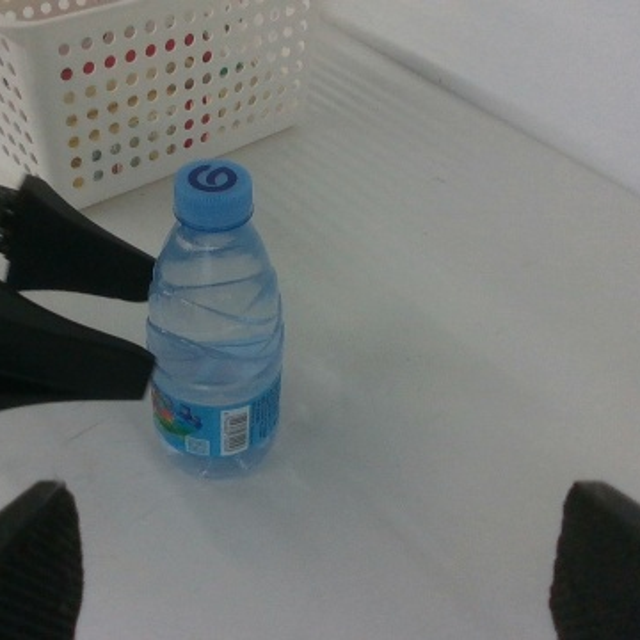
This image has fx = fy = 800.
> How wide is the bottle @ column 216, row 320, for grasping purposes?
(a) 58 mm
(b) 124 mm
a
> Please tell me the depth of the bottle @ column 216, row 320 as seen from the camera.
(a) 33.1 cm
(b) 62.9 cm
a
